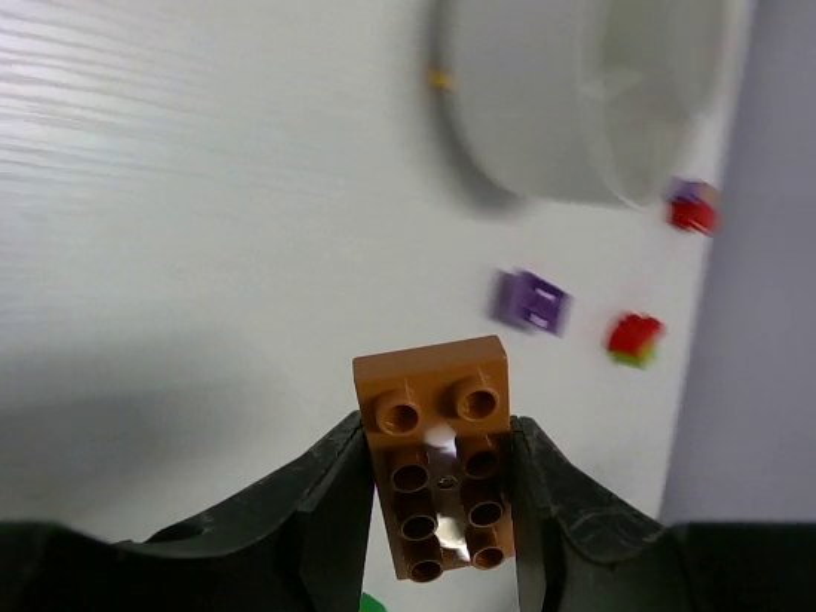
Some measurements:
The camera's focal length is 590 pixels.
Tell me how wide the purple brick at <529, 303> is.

roughly 3.3 centimeters

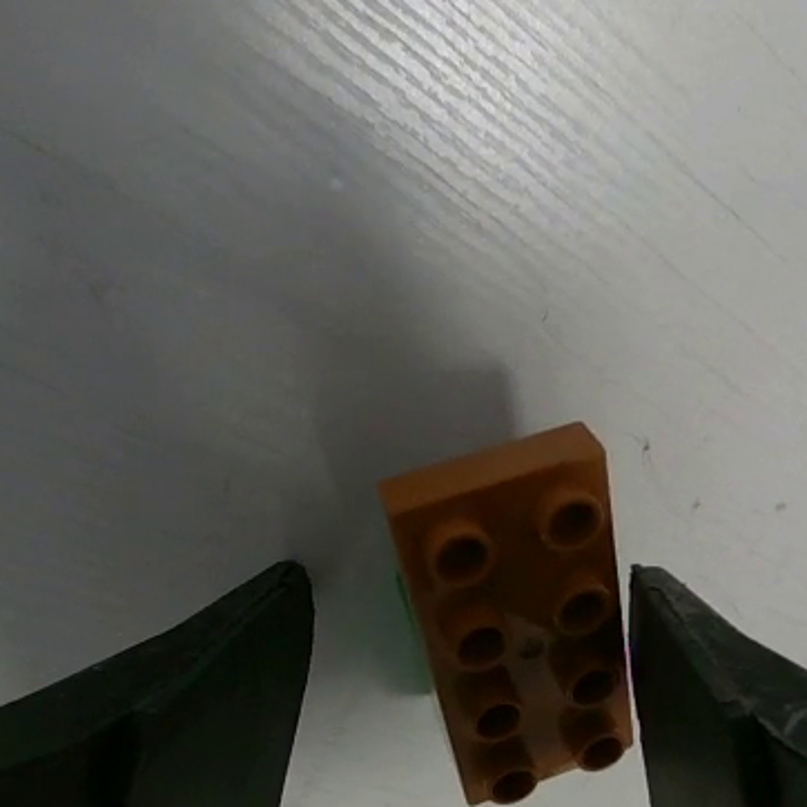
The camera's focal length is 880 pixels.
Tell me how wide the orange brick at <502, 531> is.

roughly 3.0 centimeters

